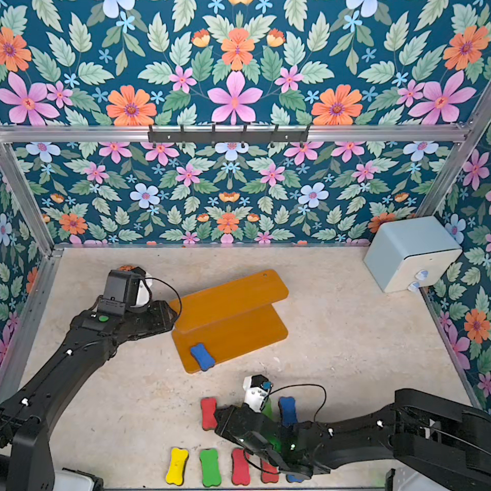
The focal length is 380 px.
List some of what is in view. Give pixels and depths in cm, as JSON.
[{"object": "yellow eraser upper shelf", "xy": [178, 457], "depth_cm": 81.2}, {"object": "black hook rail", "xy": [182, 136], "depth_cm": 93.6}]
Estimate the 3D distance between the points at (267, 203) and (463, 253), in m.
0.546
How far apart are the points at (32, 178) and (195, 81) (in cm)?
53.6
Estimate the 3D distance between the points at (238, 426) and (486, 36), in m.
0.950
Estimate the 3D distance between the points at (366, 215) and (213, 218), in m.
0.483
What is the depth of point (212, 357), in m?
0.955
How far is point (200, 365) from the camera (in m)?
0.937
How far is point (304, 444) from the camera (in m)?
0.629
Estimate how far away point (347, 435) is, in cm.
55.4
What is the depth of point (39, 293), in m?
1.160
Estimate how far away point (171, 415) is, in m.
0.884
